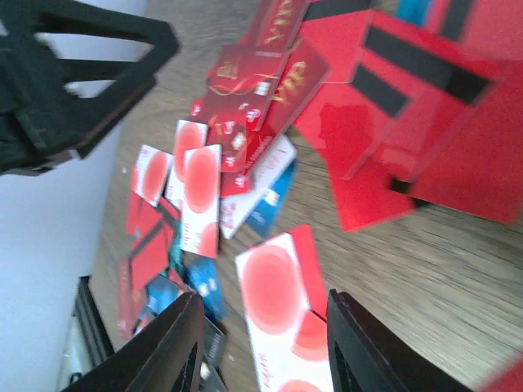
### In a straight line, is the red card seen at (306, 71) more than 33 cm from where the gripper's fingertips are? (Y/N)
N

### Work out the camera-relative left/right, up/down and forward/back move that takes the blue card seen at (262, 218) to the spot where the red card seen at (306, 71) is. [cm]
right: 2.5 cm, then up: 8.6 cm, then back: 2.3 cm

